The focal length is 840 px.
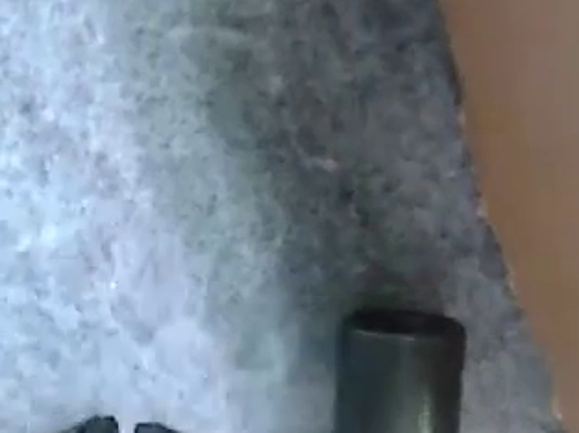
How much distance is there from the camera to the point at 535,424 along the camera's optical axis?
14.2 centimetres

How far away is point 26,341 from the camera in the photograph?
0.387 feet

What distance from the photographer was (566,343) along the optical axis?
125 millimetres

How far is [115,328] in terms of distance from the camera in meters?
0.12

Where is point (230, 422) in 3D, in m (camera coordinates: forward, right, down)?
(0.128, -0.009, 0.032)

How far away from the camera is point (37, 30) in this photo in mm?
114

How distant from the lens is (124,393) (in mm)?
123

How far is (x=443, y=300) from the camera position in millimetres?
135

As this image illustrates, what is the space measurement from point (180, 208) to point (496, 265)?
51 mm

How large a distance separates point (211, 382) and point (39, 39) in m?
0.06

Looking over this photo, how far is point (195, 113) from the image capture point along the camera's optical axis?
12.2cm

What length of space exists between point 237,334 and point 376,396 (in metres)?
0.02

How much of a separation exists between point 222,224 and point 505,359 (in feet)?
0.17

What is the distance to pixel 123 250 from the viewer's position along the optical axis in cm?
12.1

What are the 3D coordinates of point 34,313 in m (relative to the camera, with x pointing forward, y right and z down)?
(0.118, -0.037, 0.014)

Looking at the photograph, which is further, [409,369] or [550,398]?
[550,398]

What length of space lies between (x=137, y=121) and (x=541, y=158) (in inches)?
2.12

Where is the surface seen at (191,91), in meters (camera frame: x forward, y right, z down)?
(0.122, -0.014, -0.018)

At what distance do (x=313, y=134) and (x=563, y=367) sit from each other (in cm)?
5.1

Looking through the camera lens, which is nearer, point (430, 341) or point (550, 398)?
point (430, 341)
